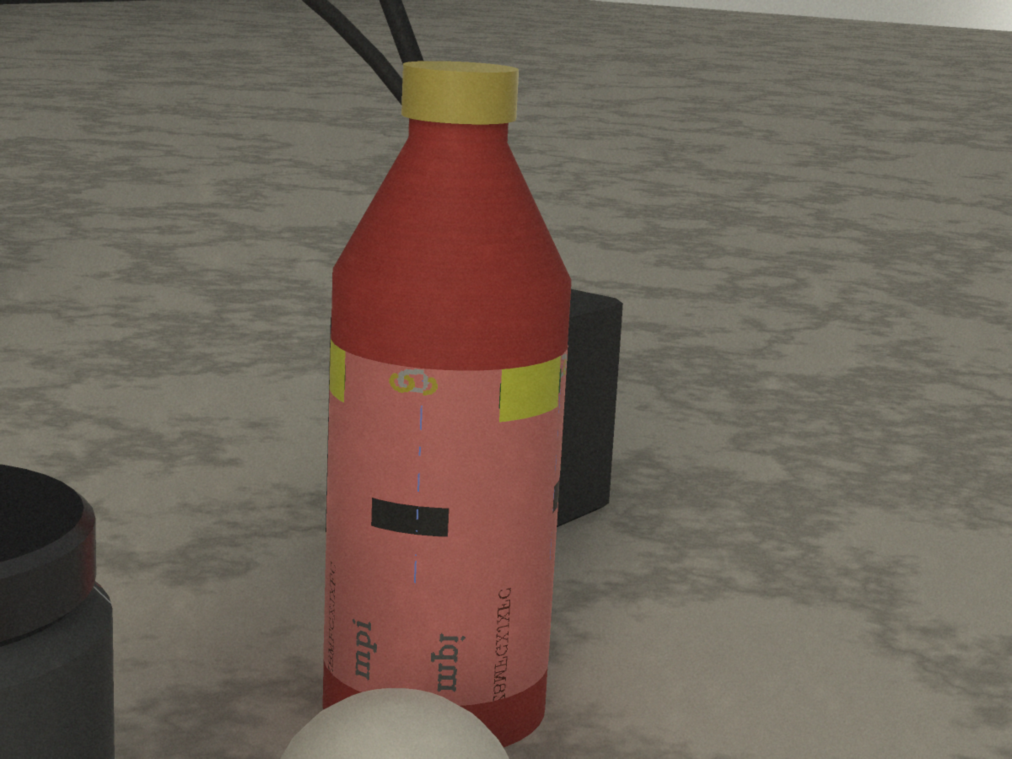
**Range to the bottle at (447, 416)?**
about 0.426m

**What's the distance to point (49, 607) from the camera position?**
about 0.284m

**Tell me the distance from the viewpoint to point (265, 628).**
about 0.526m

